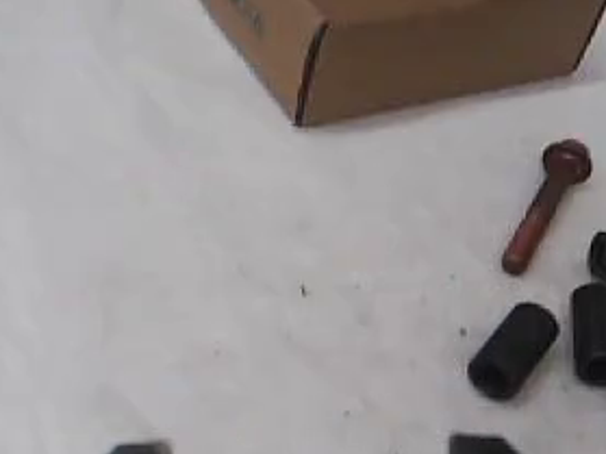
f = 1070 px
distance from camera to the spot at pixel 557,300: 36.6 cm
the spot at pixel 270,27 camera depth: 41.0 cm
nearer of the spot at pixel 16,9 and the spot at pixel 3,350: The spot at pixel 3,350
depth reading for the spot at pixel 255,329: 33.2 cm
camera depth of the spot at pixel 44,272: 33.3 cm
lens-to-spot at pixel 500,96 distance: 44.3 cm
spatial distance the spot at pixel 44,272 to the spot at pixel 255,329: 6.8 cm
